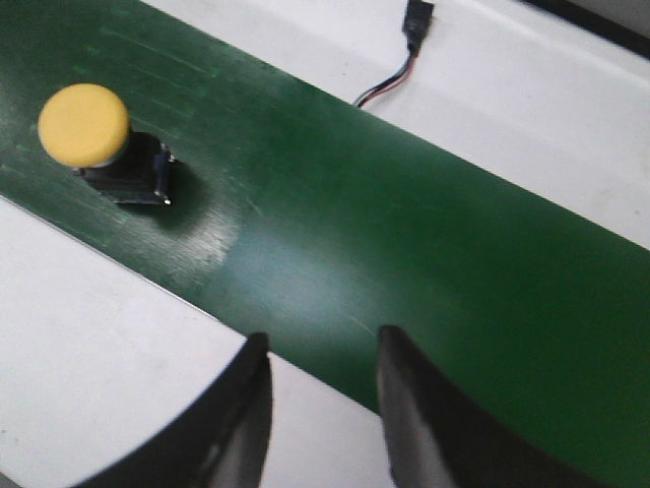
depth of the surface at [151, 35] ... 30.7 cm.
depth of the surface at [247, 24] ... 38.1 cm.
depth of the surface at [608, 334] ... 26.4 cm.
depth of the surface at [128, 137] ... 22.2 cm.
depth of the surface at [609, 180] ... 35.0 cm.
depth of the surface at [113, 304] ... 34.0 cm.
